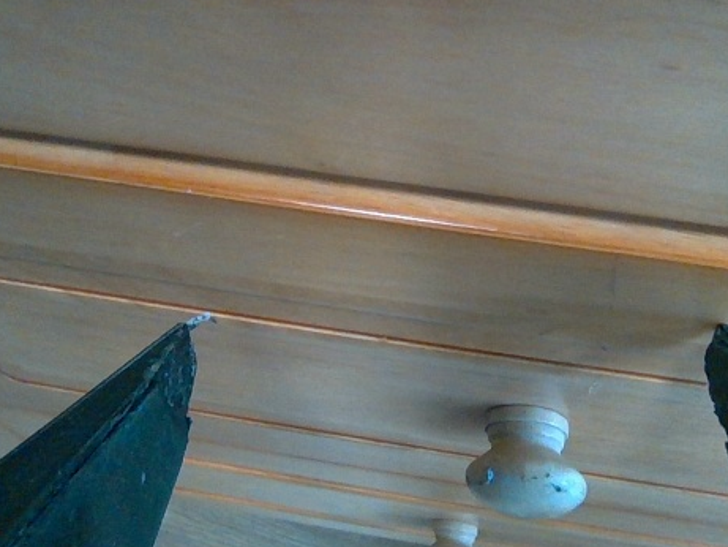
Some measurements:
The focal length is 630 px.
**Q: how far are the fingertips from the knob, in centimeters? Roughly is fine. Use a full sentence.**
The separation between the fingertips and the knob measures 4 cm.

